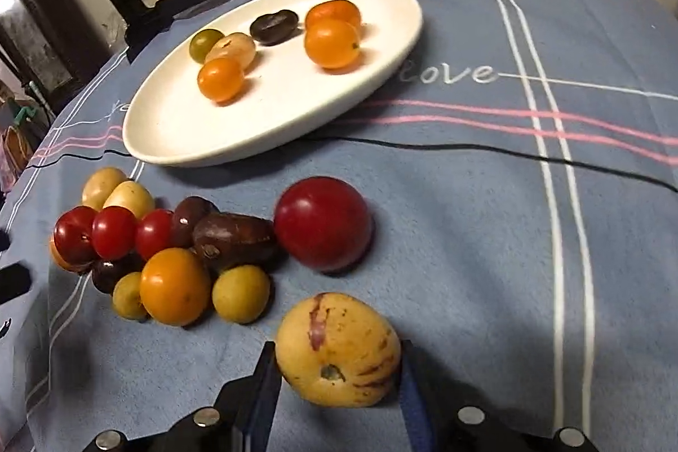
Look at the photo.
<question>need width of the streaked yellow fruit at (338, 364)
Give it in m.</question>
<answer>around 0.041 metres</answer>
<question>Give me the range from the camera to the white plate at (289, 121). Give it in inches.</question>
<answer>around 6.4 inches</answer>
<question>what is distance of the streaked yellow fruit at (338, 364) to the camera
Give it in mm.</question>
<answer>around 98 millimetres</answer>
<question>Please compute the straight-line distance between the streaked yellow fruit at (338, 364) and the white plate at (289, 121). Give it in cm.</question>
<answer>around 12.2 centimetres</answer>
